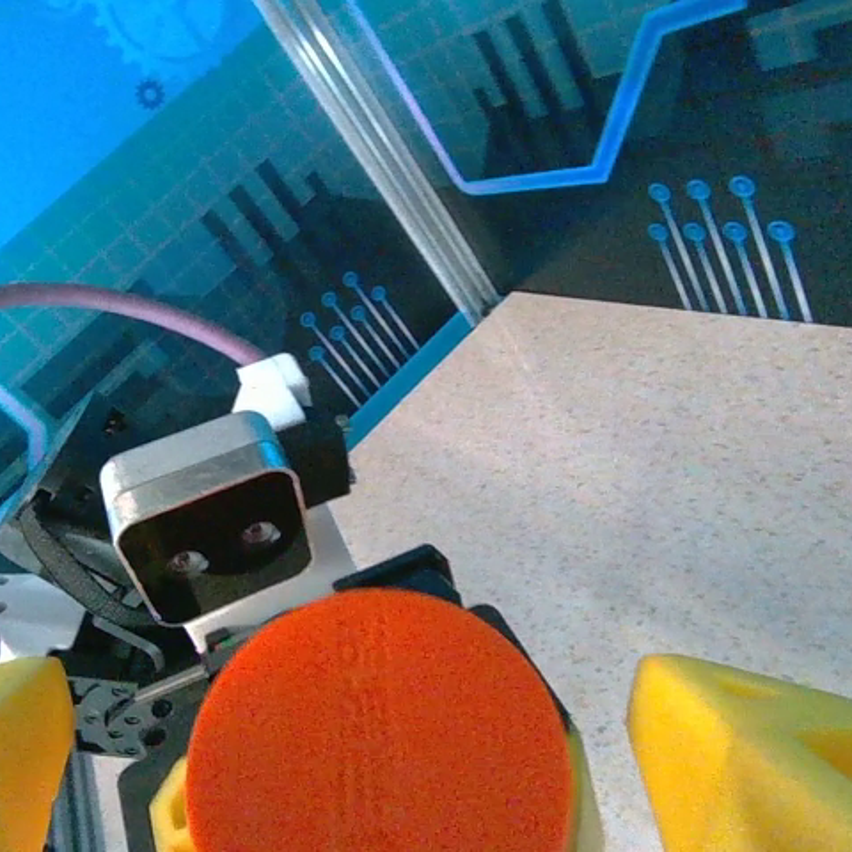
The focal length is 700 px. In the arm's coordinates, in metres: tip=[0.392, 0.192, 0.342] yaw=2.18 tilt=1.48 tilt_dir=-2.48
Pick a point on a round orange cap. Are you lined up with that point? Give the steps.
Round orange cap: pixel (380, 719)
Spot straight below the gripper: (348, 691)
Error right in the image ≈ 0.004 m
Error up in the image ≈ -0.005 m
Image right, in the arm's axes = (cos(yaw), sin(yaw)) = (cos(2.18), sin(2.18)) = (-0.572, 0.820)
Image up, in the arm's axes = (-sin(yaw), cos(yaw)) = (-0.820, -0.572)
Move = error right * image right + error up * image up = 0.004 * (-0.572, 0.820) + (-0.005) * (-0.820, -0.572) = (0.002, 0.006) m
Goal = tip + move = (0.392, 0.192) + (0.002, 0.006) = (0.394, 0.198) m
Distance to move = sqrt(0.002^2 + 0.006^2) = 0.006 m
Lined up (within 0.02 m)? 0.006 < 0.02, so yes
